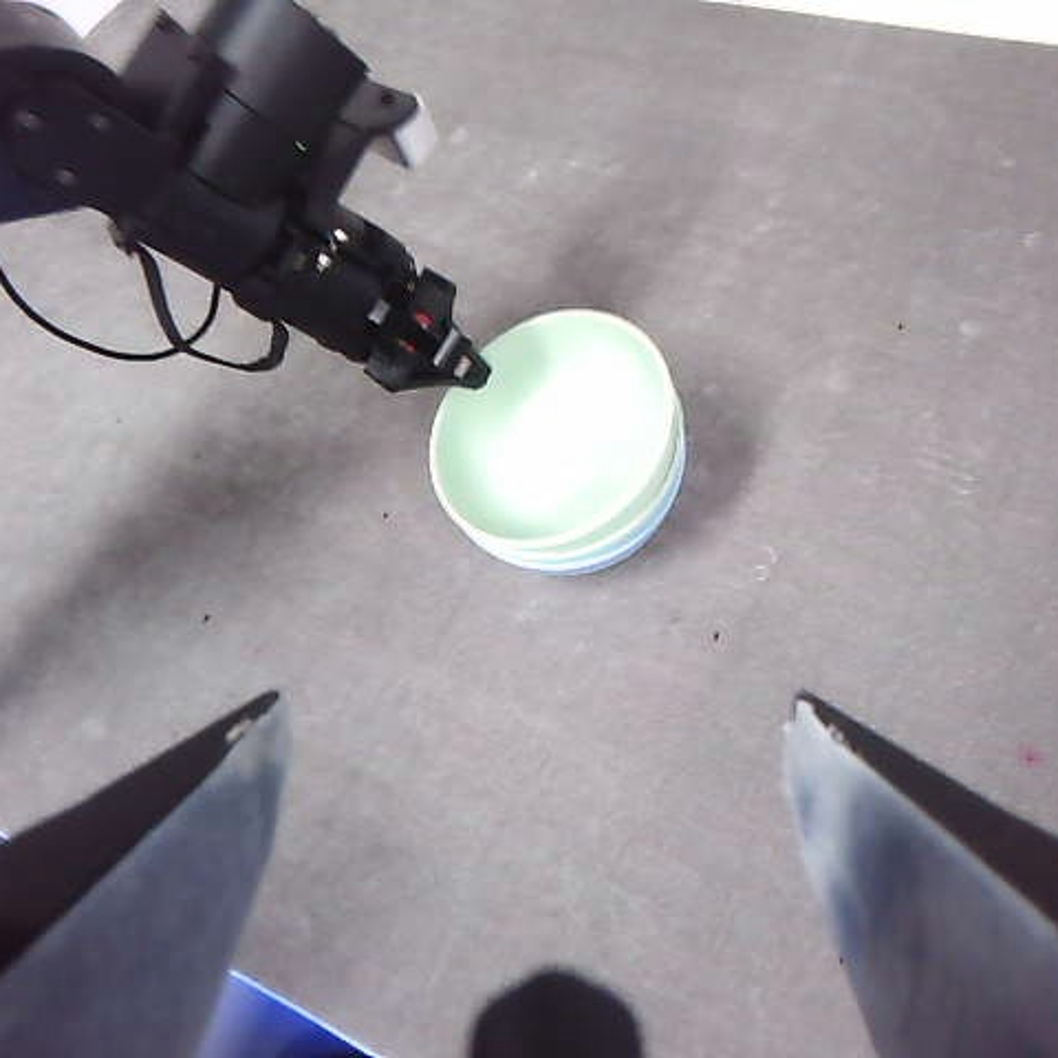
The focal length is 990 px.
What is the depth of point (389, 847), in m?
0.500
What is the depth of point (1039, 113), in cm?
67.4
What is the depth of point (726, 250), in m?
0.663
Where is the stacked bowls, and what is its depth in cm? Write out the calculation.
Pixel: (563, 448)
Edges: (471, 539), (659, 350)
Apparent size = sqrt((659 - 471)^2 + (539 - 350)^2) = 267 px
Actual size: about 13.9 cm
Distance from the camera = focal length * actual size / apparent size = 990 * 13.9 / 267 = 51.5 cm
